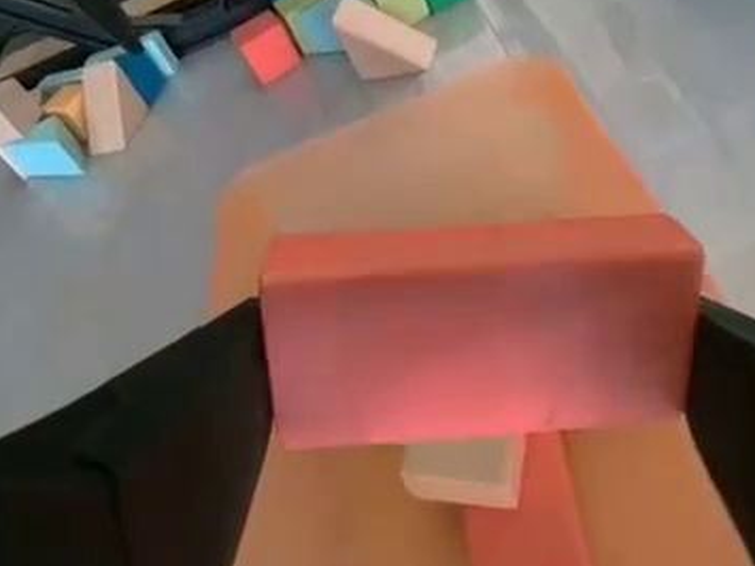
In reality, the red-orange oblong block at column 466, row 326 is 3.0 centimetres wide.
Tip to tip, the red-orange oblong block at column 466, row 326 measures about 5.9 centimetres.
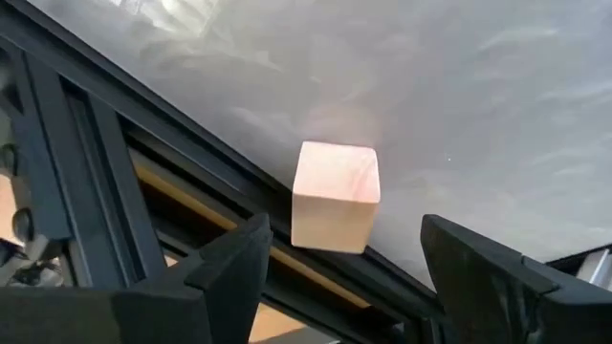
In reality, the plain wooden cube at column 335, row 195 is 2.9 centimetres wide.
Tip to tip, the plain wooden cube at column 335, row 195 measures about 4.1 centimetres.
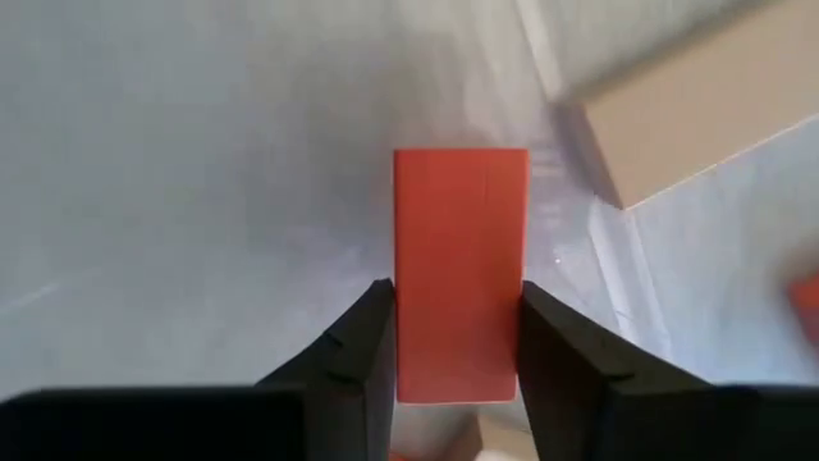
In reality, the red-orange rectangular block at column 461, row 218 is 2.7 centimetres wide.
Tip to tip, the red-orange rectangular block at column 461, row 218 measures about 5.6 centimetres.
